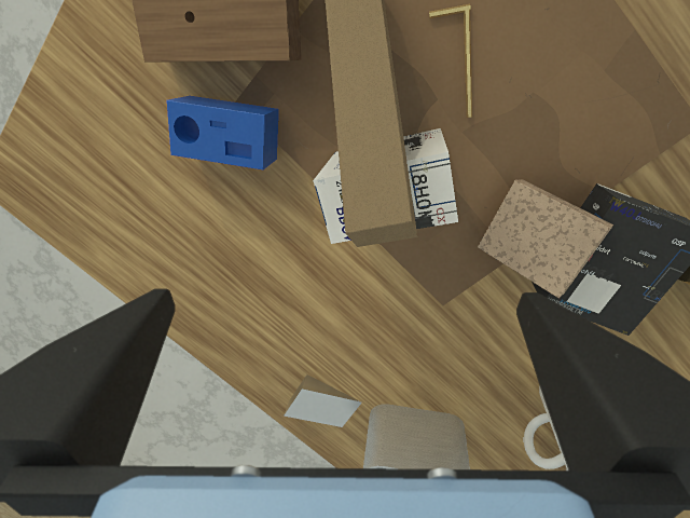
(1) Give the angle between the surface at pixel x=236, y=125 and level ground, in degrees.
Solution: 0
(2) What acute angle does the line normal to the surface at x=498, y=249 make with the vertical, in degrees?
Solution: 34
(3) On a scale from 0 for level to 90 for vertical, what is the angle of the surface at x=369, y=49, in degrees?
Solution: 42
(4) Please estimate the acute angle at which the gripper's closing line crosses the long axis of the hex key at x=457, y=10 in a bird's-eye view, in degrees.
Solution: 81
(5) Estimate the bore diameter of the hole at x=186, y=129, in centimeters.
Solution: 2.4
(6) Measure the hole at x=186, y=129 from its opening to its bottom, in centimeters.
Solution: 1.7
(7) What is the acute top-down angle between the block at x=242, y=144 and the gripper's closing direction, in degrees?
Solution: 6
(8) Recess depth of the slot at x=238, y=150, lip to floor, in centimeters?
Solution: 0.6
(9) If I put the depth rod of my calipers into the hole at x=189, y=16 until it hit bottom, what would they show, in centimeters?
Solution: 0.7
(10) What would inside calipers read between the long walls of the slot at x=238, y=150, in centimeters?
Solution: 1.3
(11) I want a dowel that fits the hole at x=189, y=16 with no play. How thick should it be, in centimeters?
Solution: 0.8
